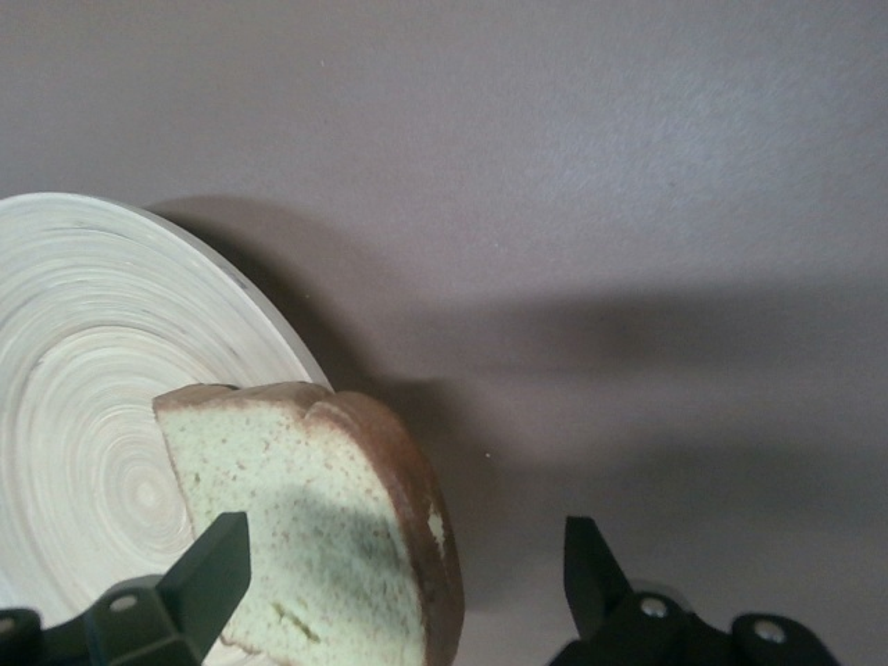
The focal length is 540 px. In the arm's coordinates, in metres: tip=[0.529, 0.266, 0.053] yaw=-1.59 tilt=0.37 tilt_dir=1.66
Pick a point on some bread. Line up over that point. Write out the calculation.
Bread: pixel (355, 583)
Where the gripper would land: (412, 530)
Gap right in the picture ≈ -0.017 m
Gap up in the picture ≈ -0.018 m
Picture right, in the arm's axes = (cos(yaw), sin(yaw)) = (cos(-1.59), sin(-1.59)) = (-0.019, -1.000)
Picture up, in the arm's axes = (-sin(yaw), cos(yaw)) = (1.000, -0.019)
Move = gap right × picture right + gap up × picture up = -0.017 × (-0.019, -1.000) + (-0.018) × (1.000, -0.019) = (-0.018, 0.017) m
New position = tip + move = (0.529, 0.266) + (-0.018, 0.017) = (0.511, 0.283) m
Length of the move = √((-0.018)² + 0.017²) = 0.025 m
Lined up already (within 0.02 m)? 0.025 ≥ 0.02, so no
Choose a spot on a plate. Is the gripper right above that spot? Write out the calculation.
Plate: pixel (121, 311)
Where the gripper would land: (412, 530)
Gap right in the picture ≈ -0.163 m
Gap up in the picture ≈ 0.059 m
Picture right, in the arm's axes = (cos(yaw), sin(yaw)) = (cos(-1.59), sin(-1.59)) = (-0.019, -1.000)
Picture up, in the arm's axes = (-sin(yaw), cos(yaw)) = (1.000, -0.019)
Move = gap right × picture right + gap up × picture up = -0.163 × (-0.019, -1.000) + 0.059 × (1.000, -0.019) = (0.062, 0.162) m
New position = tip + move = (0.529, 0.266) + (0.062, 0.162) = (0.591, 0.428) m
Length of the move = √(0.062² + 0.162²) = 0.173 m
Lined up (within 0.02 m)? 0.173 ≥ 0.02, so no
